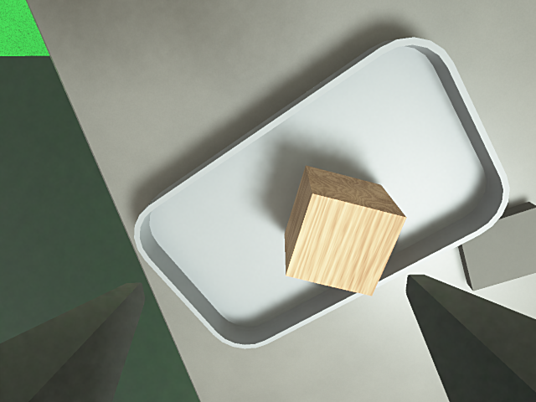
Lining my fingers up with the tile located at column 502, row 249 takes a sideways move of 157 mm to the right.
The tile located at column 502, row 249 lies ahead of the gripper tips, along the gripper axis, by 123 mm.
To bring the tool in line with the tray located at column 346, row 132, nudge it right.
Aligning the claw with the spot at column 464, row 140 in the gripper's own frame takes 120 mm to the right and 16 mm up.
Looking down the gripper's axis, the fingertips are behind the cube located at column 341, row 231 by 81 mm.
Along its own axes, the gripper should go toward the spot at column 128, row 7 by 81 mm to the left and 90 mm up.
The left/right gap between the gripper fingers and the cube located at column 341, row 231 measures 37 mm to the right.
